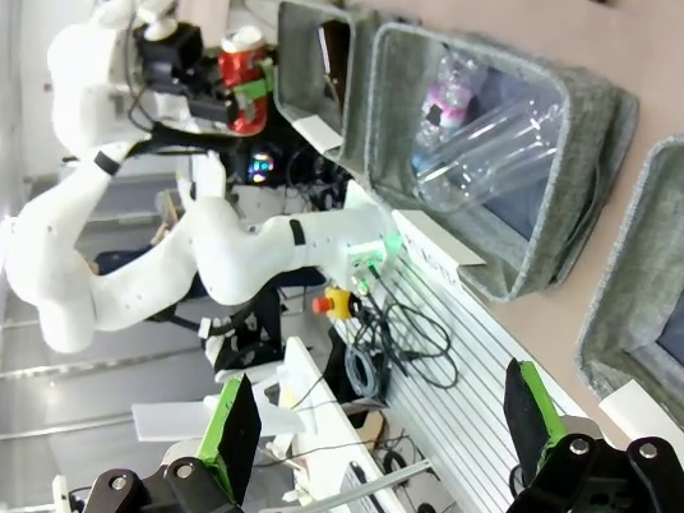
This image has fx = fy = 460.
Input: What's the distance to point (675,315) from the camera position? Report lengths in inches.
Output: Roughly 13.0 inches.
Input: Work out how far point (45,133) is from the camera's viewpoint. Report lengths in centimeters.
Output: Roughly 505.9 centimeters.
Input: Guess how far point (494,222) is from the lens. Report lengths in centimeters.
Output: Roughly 52.3 centimeters.
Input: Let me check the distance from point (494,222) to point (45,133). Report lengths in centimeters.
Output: Roughly 627.2 centimeters.
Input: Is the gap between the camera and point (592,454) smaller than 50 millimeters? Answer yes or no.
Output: No.
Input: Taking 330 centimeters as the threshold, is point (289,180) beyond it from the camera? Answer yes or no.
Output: No.
